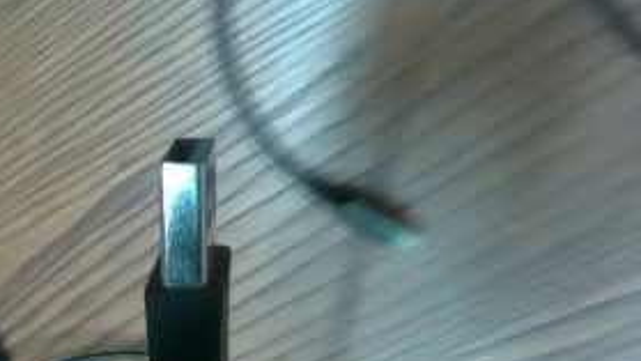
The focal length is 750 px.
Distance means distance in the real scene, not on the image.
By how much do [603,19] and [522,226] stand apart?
7.5 cm

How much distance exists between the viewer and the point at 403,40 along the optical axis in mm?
265

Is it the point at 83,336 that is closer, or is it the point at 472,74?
the point at 472,74

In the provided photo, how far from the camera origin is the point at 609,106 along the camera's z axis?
0.865 feet

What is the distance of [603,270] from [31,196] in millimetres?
221

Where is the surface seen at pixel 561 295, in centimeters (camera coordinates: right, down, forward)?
(8.5, 4.1, 28.4)

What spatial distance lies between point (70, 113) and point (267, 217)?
0.291ft

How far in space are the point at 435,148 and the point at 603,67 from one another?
0.195 ft

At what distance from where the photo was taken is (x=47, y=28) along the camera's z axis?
27.8 cm

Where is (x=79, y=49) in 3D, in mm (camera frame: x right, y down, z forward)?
(-93, -51, 278)

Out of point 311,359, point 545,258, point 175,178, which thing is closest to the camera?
point 175,178

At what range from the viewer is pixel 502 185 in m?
0.275

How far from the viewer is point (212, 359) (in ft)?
0.272

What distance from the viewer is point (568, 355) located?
0.290 meters

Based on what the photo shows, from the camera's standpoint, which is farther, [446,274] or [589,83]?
[446,274]

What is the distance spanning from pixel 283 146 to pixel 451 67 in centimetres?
6.6

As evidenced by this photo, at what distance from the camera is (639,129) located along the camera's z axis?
265 mm

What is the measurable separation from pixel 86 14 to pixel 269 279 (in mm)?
125

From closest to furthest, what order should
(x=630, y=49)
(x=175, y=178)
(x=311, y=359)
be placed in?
1. (x=175, y=178)
2. (x=630, y=49)
3. (x=311, y=359)

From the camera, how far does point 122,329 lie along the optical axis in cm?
31.1

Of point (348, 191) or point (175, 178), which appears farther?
point (348, 191)

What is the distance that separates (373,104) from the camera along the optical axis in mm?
272

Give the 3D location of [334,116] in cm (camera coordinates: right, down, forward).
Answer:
(0.4, -2.3, 27.5)
